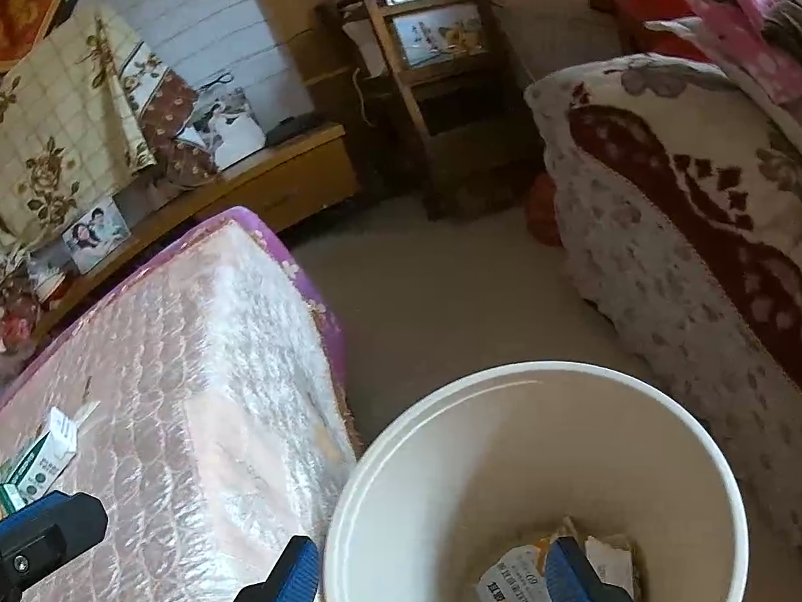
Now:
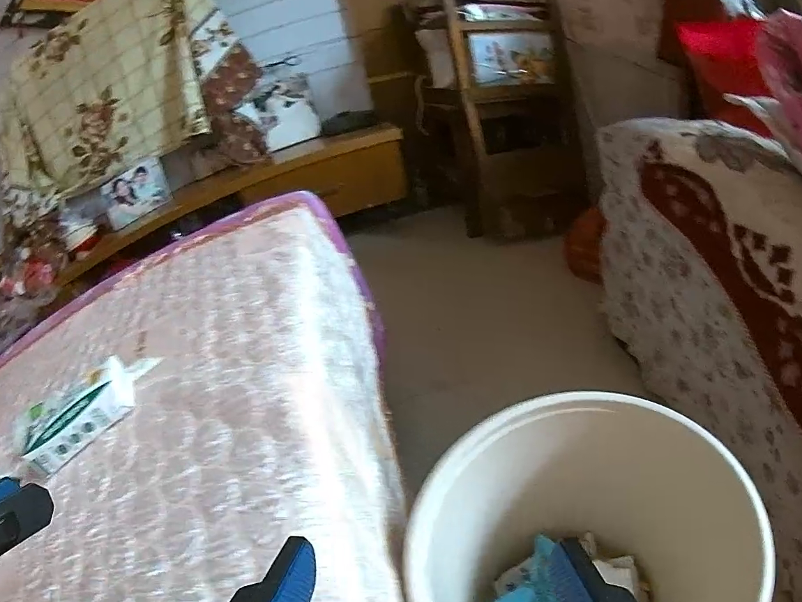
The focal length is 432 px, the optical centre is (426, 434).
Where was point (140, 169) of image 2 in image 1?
[97, 211]
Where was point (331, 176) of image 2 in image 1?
[281, 183]
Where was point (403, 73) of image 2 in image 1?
[339, 70]
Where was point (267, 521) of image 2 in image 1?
[162, 551]
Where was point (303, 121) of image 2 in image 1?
[247, 135]
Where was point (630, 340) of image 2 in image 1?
[598, 299]
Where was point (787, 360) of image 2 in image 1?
[755, 293]
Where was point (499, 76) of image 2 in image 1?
[431, 54]
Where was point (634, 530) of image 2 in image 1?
[606, 506]
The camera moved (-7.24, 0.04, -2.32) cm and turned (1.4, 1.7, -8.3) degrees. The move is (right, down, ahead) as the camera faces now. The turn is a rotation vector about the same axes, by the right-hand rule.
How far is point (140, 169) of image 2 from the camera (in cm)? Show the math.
Same point in image 1: (97, 211)
Lens distortion: too large to triangulate
Depth by eye ≈ 106.5 cm
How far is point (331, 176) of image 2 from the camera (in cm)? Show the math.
Same point in image 1: (281, 183)
Lens distortion: too large to triangulate
Depth by eye ≈ 117.3 cm
